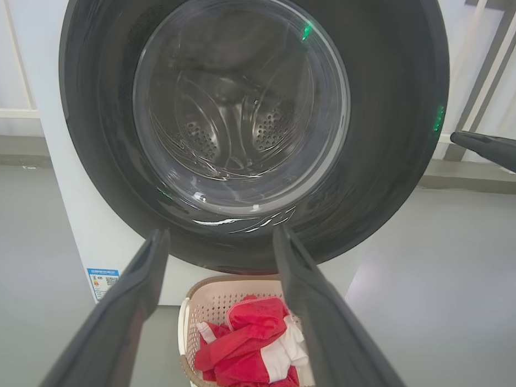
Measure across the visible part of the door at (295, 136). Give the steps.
Physical size: about 47.5 cm
Edges: (69, 136), (439, 136)
Size in the image = 439 - 69 = 370 px
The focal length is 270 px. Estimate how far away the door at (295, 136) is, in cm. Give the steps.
Distance = focal length * physical size / size in the image = 270 * 47.5 / 370 = 34.7 cm
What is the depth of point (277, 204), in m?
0.443
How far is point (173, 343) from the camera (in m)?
0.551
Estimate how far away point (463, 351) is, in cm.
54.3
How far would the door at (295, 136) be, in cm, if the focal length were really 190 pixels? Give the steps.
Distance = focal length * physical size / size in the image = 190 * 47.5 / 370 = 24.4 cm
